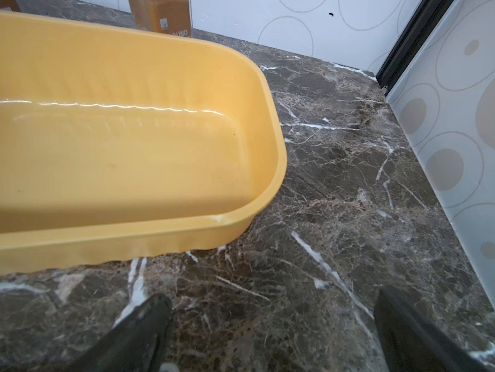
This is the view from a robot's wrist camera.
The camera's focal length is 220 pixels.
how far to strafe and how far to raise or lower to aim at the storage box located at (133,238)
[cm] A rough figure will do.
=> left by 6 cm, then up by 2 cm
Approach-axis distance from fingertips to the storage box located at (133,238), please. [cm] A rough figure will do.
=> 1 cm
